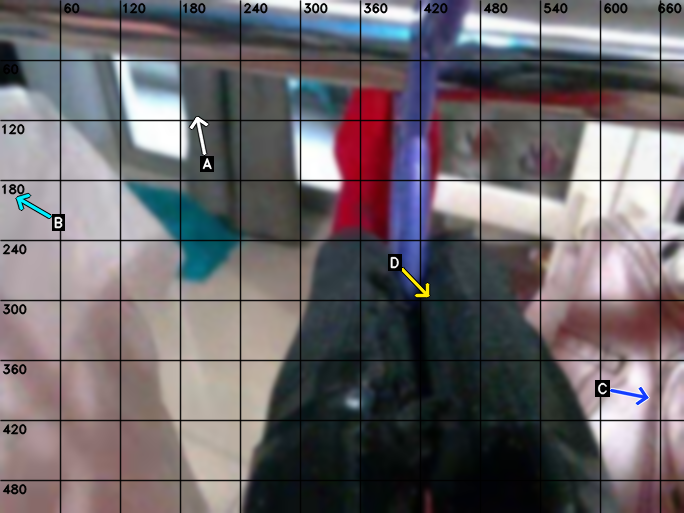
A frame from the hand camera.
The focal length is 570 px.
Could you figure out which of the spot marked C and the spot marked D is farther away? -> My answer is the spot marked C.
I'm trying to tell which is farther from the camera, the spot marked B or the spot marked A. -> That would be the spot marked A.
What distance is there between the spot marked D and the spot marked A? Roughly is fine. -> Approximately 123 centimetres.
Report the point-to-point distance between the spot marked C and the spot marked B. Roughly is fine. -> roughly 34 centimetres
